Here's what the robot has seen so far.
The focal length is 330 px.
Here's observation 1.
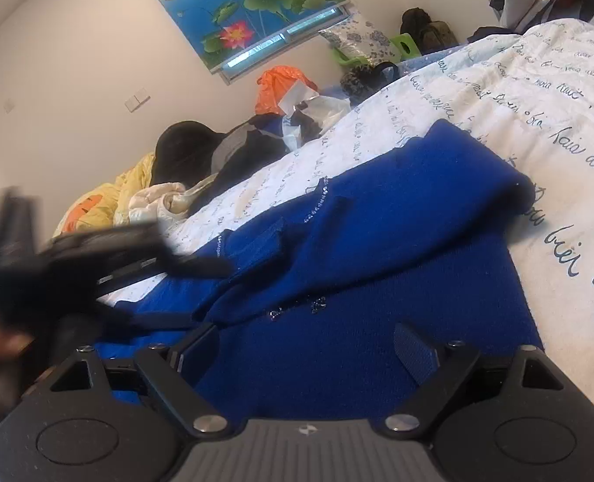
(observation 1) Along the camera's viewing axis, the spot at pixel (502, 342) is 0.11 metres out.
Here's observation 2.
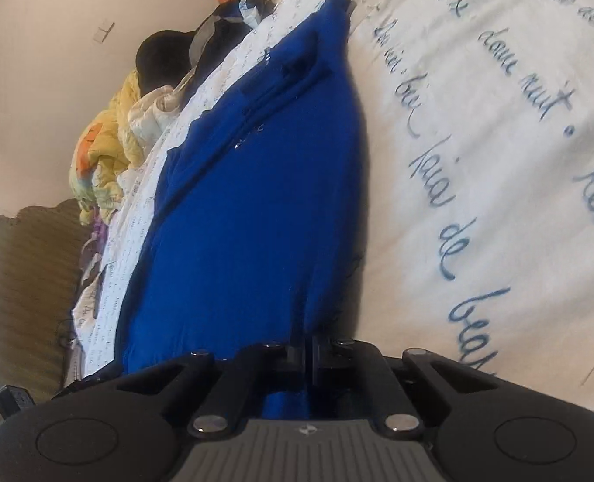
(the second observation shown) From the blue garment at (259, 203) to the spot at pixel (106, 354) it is 0.47 metres.
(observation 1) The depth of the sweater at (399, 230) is 0.20 metres.
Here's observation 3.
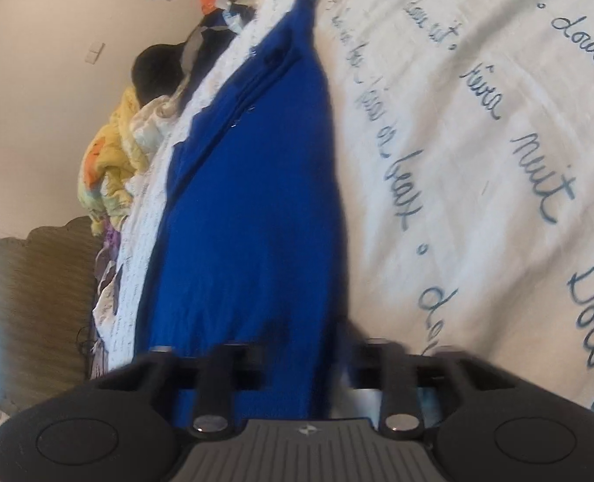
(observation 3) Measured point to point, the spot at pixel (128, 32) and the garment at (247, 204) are 2.41 metres apart.
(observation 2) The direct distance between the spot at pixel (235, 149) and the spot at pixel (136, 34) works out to 2.23 metres.
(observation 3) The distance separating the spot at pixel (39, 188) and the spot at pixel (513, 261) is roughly 2.94 metres.
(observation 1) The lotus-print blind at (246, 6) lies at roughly 1.93 metres from the camera.
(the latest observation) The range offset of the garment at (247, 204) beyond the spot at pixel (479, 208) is 0.17 metres.
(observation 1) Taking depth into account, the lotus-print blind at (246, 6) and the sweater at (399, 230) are 2.47 metres apart.
